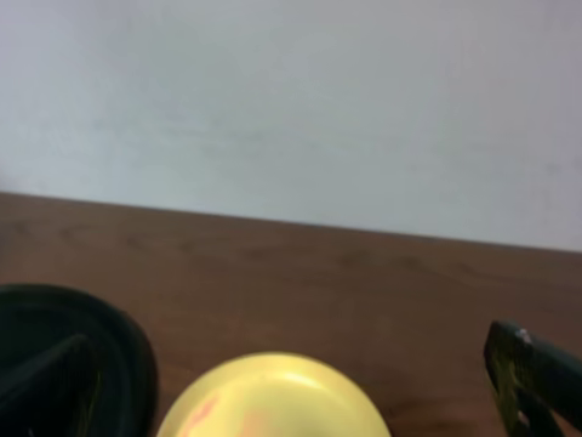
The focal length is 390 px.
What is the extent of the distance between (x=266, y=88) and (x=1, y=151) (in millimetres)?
492

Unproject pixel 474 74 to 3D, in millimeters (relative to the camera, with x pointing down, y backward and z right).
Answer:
(-192, -529, 245)

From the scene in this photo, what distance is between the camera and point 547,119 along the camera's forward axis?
0.542 m

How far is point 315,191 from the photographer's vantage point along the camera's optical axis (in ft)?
2.085

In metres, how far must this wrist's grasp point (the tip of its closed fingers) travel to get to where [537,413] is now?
0.056

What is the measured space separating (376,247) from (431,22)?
0.318m

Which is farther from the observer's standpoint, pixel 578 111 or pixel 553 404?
pixel 578 111

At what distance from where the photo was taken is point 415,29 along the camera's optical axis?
51.5 centimetres

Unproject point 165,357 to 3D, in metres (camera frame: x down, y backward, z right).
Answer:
(0.144, -0.405, -0.131)

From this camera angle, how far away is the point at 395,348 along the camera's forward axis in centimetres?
43.1

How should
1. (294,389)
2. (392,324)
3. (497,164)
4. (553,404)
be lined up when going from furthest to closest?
(497,164) → (392,324) → (294,389) → (553,404)

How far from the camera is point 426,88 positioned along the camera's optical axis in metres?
0.544

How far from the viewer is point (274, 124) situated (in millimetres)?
593

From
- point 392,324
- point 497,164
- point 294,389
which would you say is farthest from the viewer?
point 497,164

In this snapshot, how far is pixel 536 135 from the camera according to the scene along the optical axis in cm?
55.3

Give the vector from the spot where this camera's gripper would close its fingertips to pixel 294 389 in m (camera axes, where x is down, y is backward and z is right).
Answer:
(0.123, -0.270, 0.006)

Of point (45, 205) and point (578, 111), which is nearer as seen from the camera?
point (578, 111)

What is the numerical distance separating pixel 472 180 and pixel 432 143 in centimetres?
8.5

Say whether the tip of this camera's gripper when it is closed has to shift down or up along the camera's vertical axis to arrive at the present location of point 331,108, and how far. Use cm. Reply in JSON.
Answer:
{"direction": "up", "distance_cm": 19.4}

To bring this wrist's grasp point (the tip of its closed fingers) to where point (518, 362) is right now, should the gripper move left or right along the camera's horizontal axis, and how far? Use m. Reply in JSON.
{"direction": "right", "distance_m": 0.051}

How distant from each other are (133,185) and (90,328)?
305 mm

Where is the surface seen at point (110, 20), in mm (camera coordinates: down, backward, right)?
(-283, -549, -257)

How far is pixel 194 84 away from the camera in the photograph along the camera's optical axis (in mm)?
577

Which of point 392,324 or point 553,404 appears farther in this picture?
point 392,324

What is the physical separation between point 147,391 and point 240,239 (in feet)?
0.937

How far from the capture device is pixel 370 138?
58.6 centimetres

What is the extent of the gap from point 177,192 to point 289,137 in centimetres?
21.7
